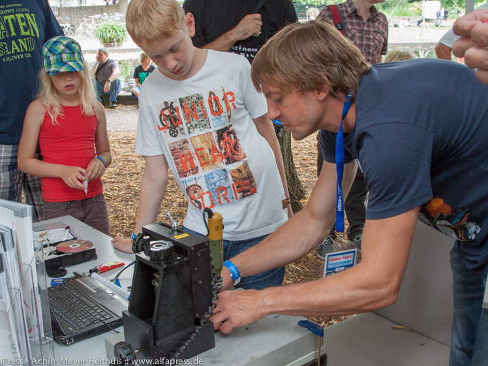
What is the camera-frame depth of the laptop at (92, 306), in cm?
134.3
